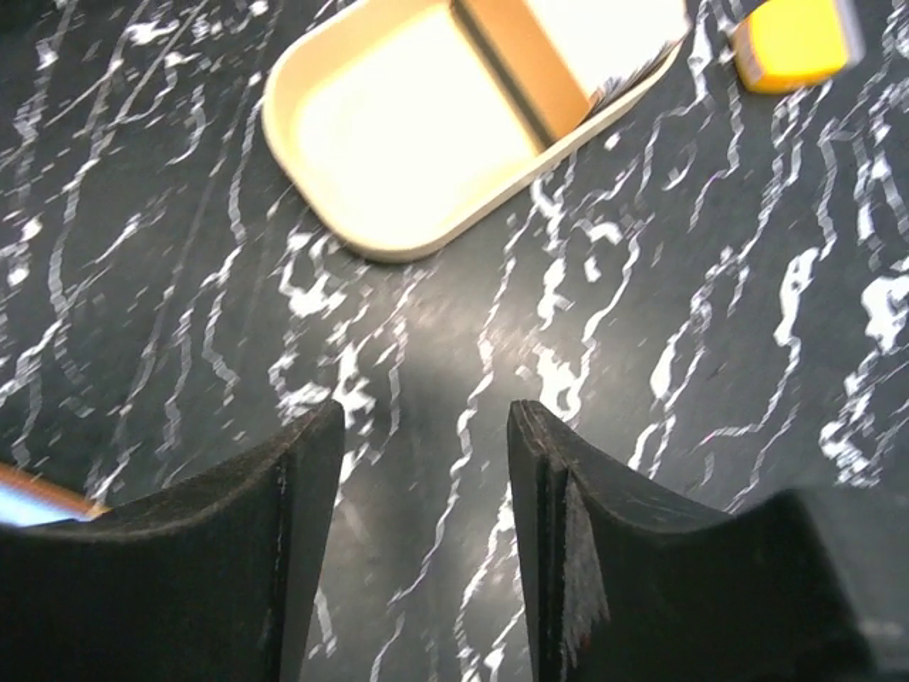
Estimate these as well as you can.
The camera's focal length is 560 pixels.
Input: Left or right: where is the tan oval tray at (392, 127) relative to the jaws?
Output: left
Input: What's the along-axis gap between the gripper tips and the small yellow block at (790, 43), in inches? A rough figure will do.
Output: 8
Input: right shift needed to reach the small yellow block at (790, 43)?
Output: Yes.
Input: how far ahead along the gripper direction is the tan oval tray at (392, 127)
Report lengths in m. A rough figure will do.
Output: 0.17
